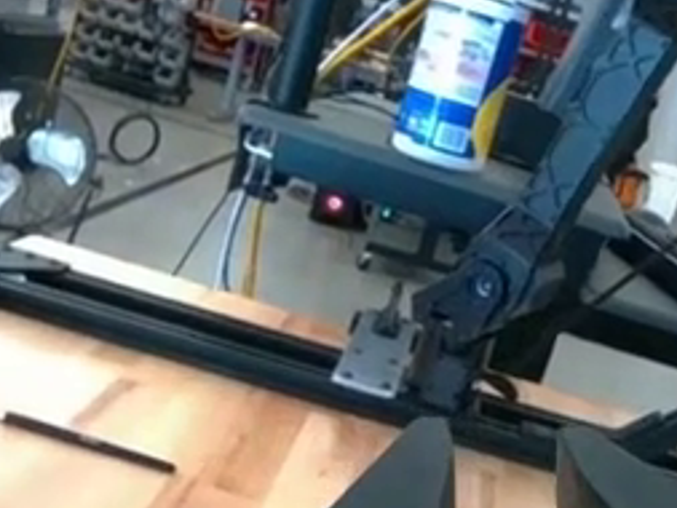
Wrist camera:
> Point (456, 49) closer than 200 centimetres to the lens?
Yes.
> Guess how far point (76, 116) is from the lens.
329.6 centimetres.
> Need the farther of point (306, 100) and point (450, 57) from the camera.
Point (306, 100).
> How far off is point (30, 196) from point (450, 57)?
254.9 centimetres.
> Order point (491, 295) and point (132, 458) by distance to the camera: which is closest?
Point (132, 458).
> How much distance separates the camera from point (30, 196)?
317.0 centimetres.
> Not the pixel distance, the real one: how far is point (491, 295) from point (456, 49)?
38.3 centimetres.
